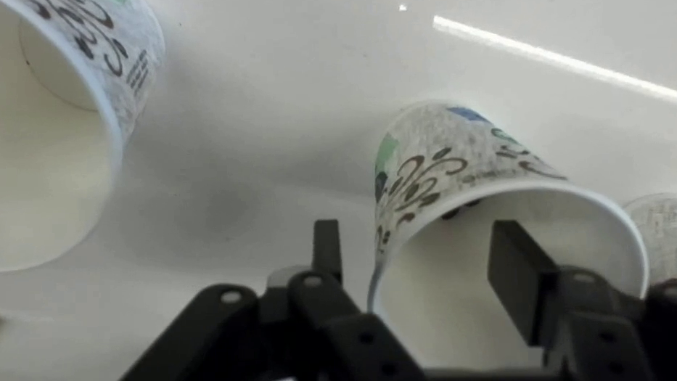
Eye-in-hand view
How much farther the spot at pixel [671, 157] is than the spot at pixel [448, 154] from the camera: 0.093 m.
The distance between the lens and the spot at pixel [493, 170] is 0.166 m.
Relative to the spot at pixel [569, 189], the spot at pixel [450, 284] is further back by 0.070 m.
